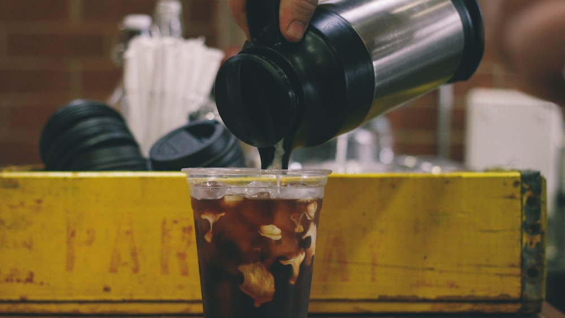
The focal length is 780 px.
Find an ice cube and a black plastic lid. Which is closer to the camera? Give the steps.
Ice cube: pixel (208, 190), depth ≈ 57.8 cm
Black plastic lid: pixel (192, 146), depth ≈ 72.9 cm
Comparison: 57.8 < 72.9
Closer: ice cube
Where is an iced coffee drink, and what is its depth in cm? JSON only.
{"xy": [255, 240], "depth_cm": 57.3}
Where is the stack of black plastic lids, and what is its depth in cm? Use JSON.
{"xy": [89, 139], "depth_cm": 73.6}
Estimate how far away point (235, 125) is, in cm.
60.5
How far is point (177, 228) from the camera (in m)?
0.677
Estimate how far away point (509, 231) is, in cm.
68.3
